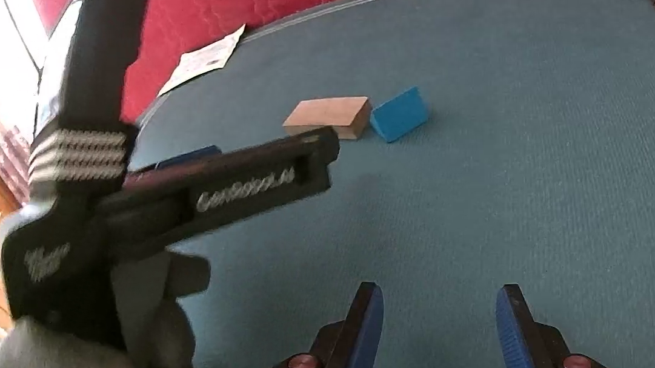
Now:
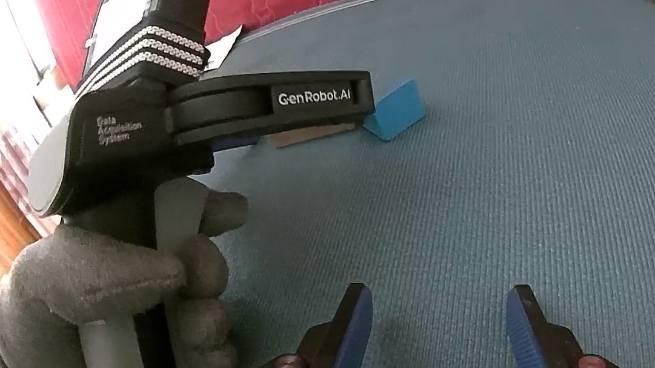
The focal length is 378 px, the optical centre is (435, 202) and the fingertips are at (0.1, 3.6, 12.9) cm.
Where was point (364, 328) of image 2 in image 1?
[376, 327]
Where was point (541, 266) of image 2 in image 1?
[539, 263]
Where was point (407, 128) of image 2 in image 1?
[412, 130]
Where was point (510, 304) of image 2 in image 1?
[499, 304]
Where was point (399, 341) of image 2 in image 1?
[405, 338]
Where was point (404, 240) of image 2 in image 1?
[410, 240]
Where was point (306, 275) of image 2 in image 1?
[319, 274]
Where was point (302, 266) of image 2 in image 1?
[314, 265]
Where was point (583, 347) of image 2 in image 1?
[571, 344]
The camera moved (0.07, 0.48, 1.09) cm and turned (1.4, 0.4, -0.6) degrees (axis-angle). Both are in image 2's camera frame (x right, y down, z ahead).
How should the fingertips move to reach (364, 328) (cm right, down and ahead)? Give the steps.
Same point in image 1: (376, 327)
Lens distortion: small
With the camera's turn undone = (376, 327) rotated by (-1.4, -0.4, 0.6) degrees = (371, 337)
Disparity in y = 337 − 328 = 9 px, too small to triangulate
Estimated depth ≈ 11.0 cm
Right of the camera ≈ -2.2 cm
Down from the camera ≈ 3.9 cm
From the fingertips = (right, down, depth) − fingertips = (-2.2, 3.9, 11.0) − (0.1, 3.6, 12.9) = (-2.3, 0.3, -1.9) cm
Between the fingers? maybe
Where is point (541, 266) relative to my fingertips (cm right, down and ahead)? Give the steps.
Same point in image 1: (539, 263)
Lens distortion: small
With the camera's turn undone = (539, 263) rotated by (-1.4, -0.4, 0.6) degrees = (536, 273)
Disparity in y = 273 − 266 = 7 px, too small to triangulate
Estimated depth ≈ 13.9 cm
Right of the camera = (x − centre x) × depth ÷ focal length = (541 − 435) × 13.9 ÷ 378 = 3.9 cm
Down from the camera = (y − centre y) × depth ÷ focal length = (266 − 202) × 13.9 ÷ 378 = 2.4 cm
From the fingertips = (right, down, depth) − fingertips = (3.9, 2.4, 13.9) − (0.1, 3.6, 12.9) = (3.8, -1.2, 1.0) cm
Between the fingers? maybe
